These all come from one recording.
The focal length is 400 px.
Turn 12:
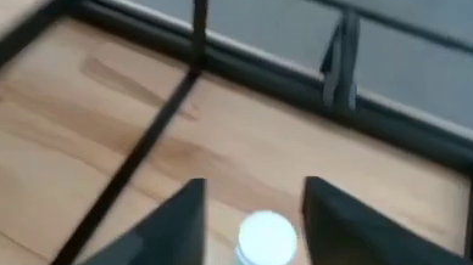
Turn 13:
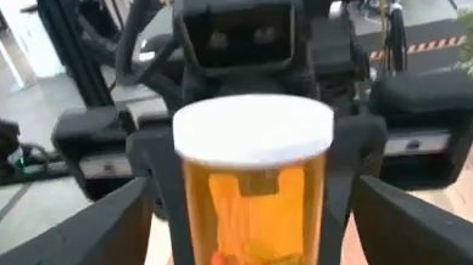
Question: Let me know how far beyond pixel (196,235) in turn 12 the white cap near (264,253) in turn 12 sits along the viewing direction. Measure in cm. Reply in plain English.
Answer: The white cap near (264,253) in turn 12 is farther by 8.4cm.

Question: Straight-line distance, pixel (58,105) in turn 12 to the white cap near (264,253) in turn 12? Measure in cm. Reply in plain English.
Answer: Close to 19.3cm.

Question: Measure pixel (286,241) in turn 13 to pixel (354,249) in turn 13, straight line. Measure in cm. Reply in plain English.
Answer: roughly 34.1cm

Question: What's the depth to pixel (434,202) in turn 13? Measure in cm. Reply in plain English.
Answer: 45.3cm or so.

